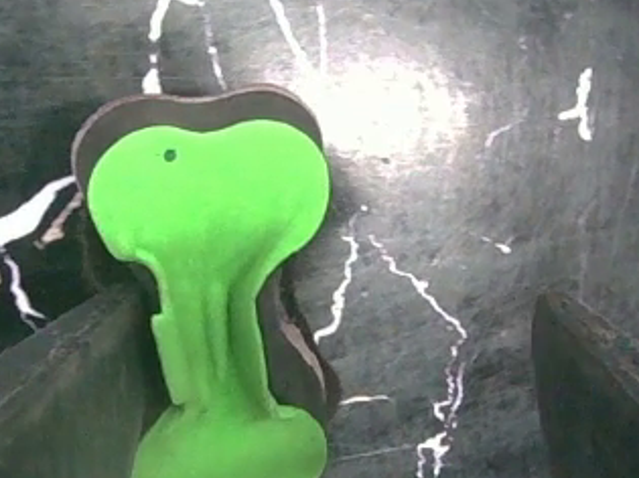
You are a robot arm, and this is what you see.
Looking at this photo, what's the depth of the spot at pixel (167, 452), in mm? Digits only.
148
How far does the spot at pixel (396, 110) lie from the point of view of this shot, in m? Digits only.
0.179
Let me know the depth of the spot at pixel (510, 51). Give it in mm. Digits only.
183
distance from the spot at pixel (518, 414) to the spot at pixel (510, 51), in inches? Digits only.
3.5
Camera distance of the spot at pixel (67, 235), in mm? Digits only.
164
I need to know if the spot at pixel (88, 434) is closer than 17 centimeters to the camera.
Yes
